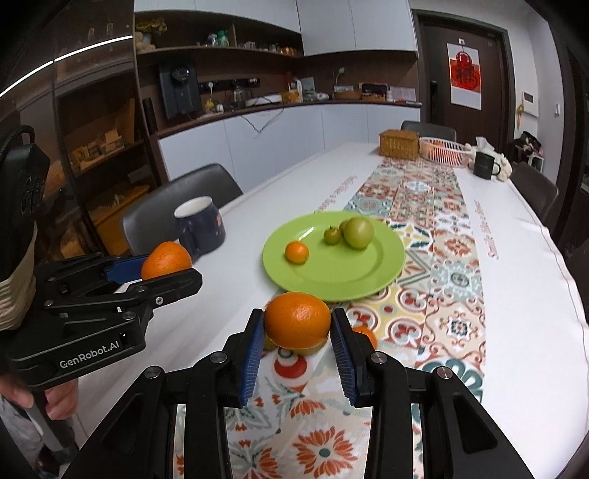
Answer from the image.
Input: Could you estimate how far pixel <131, 172> is from the camera in cm?
Output: 118.0
Input: Distance of pixel <361, 71> from the lens in cm?
Output: 159.5
Input: Range to pixel <255, 242> in cm?
Output: 41.9
Input: Tell me if pixel <371, 217> is beyond 100 cm from the camera.
Output: no
Input: Could you estimate how far pixel <231, 83> is from the camera in cm?
Output: 133.1
